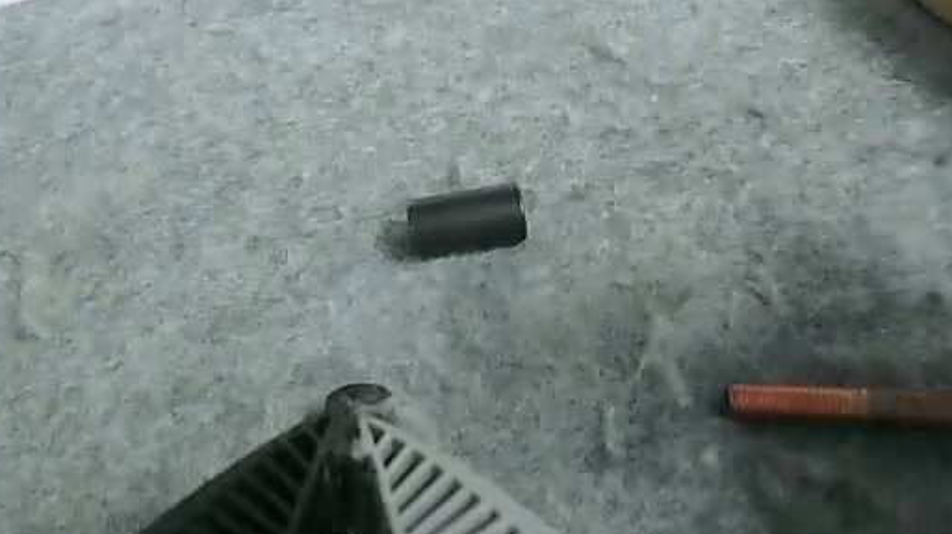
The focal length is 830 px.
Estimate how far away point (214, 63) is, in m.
0.34
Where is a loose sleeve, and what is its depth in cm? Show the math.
Pixel: (466, 217)
Edge pixels: (406, 231), (523, 213)
Apparent size = √((523 − 406)² + (231 − 213)²) = 118 px
True size ≈ 3.5 cm
Distance from the camera = focal length × true size / apparent size = 830 × 3.5 / 118 = 24.6 cm
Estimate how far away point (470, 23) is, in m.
0.33
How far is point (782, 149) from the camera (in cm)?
25.7
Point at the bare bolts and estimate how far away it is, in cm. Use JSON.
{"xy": [856, 401], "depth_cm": 19.4}
